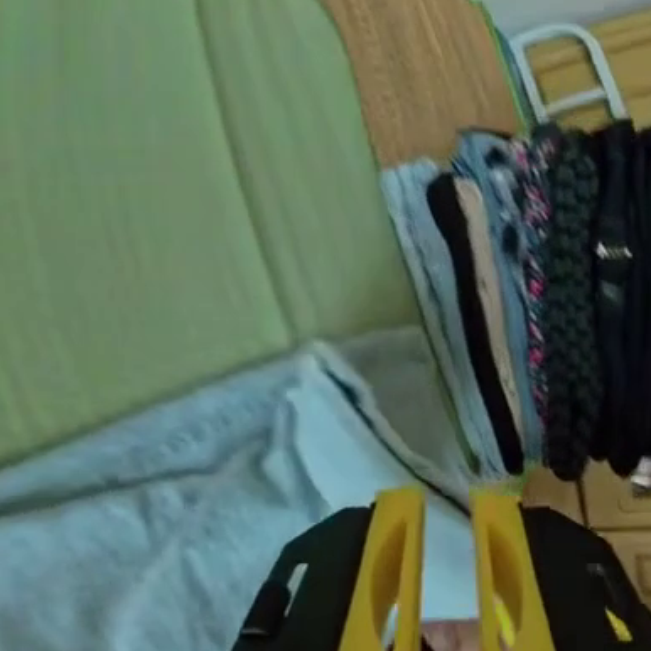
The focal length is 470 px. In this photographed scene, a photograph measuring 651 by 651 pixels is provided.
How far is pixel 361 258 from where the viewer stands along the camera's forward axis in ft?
1.940

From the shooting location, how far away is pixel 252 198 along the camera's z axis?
1.616ft

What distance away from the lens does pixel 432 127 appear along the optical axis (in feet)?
2.709

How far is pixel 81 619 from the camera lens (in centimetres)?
25.3

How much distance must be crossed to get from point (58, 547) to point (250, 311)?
258mm

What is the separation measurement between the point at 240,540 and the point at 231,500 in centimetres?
3.3

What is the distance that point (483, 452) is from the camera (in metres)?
0.646

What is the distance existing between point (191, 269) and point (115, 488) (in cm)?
19.2

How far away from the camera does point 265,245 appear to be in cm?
48.9

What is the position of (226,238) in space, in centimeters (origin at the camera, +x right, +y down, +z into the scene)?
(-9.2, -8.3, 45.8)

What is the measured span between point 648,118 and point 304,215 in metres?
1.248

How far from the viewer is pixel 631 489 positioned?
4.719 ft

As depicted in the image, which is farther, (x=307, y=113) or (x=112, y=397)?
(x=307, y=113)

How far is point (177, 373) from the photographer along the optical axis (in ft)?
1.256

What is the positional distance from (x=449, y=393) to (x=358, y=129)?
0.389m

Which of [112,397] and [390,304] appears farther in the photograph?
[390,304]

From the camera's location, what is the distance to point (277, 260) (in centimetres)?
49.5

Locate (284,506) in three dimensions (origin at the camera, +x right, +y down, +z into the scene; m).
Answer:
(-0.039, 0.150, 0.389)

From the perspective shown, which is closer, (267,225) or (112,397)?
(112,397)

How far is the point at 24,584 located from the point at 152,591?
0.093 metres

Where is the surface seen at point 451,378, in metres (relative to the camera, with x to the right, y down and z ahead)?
(0.173, 0.070, 0.650)
